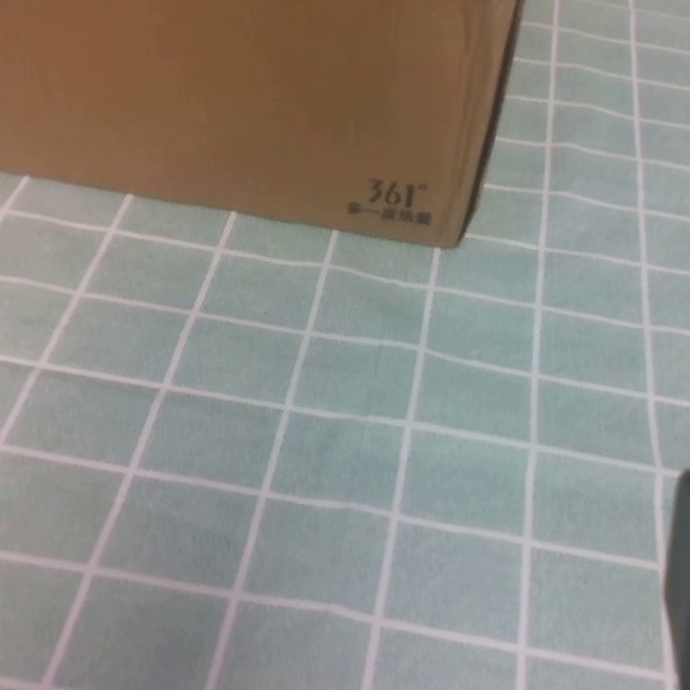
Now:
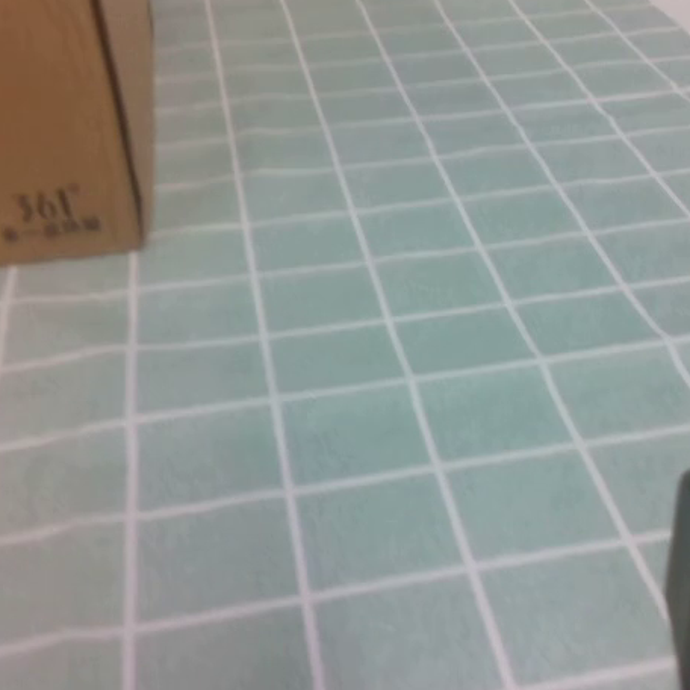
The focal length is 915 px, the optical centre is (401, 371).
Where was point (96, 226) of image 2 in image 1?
[426, 221]
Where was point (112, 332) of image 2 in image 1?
[408, 327]
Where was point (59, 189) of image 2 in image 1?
[410, 185]
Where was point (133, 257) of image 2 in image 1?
[437, 253]
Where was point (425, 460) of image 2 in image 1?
[652, 556]
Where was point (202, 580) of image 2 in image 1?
[441, 597]
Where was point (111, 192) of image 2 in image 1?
[444, 200]
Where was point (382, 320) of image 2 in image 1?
[644, 394]
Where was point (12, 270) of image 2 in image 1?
[335, 233]
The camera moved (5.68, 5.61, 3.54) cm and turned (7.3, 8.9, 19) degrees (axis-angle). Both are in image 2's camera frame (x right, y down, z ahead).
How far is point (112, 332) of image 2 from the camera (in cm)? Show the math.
Match in image 1: (408, 327)
Lens distortion: small
Without the rotation = (408, 327) rotated by (-7.3, -8.9, -19) degrees = (272, 466)
Disparity in x = 272 - 112 = 160 px
Pixels from centre = 272 - 401 = -129 px
Depth = (focal length * move right - pixels from centre * move ahead) / disparity = (915 * 5.68 - (-129) * 3.54) / 160 = (5197.2 - (-456.66)) / 160 = 5653.86 / 160 = 35.3 cm
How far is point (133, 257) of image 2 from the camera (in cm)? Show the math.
Match in image 1: (437, 253)
Lens distortion: small
Without the rotation = (437, 253) rotated by (-7.3, -8.9, -19) degrees = (276, 386)
Disparity in x = 276 - 133 = 143 px
Pixels from centre = 276 - 401 = -125 px
Depth = (focal length * move right - pixels from centre * move ahead) / disparity = (915 * 5.68 - (-125) * 3.54) / 143 = (5197.2 - (-442.5)) / 143 = 5639.7 / 143 = 39.4 cm
